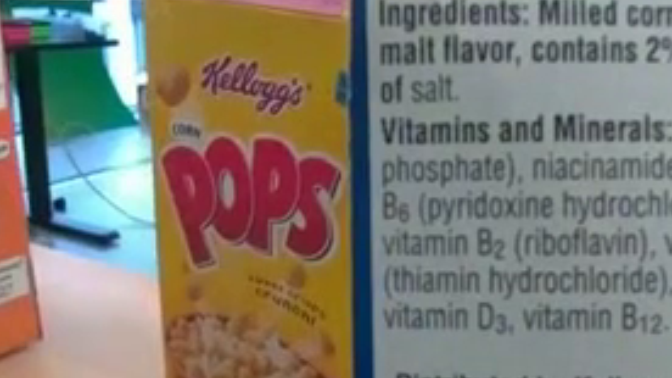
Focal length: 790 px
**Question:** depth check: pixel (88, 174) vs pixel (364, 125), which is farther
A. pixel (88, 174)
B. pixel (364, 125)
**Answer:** A

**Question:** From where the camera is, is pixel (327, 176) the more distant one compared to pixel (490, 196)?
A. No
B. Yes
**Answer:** B

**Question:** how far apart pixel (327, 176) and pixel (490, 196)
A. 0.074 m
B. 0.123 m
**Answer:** B

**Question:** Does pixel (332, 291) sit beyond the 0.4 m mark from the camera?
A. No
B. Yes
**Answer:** A

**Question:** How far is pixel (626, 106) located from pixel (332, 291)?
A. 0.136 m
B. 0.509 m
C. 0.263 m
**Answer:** A

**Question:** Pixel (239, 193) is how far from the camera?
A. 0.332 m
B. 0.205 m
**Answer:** B

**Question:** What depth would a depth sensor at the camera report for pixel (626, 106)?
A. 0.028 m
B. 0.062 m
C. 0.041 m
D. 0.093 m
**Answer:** B

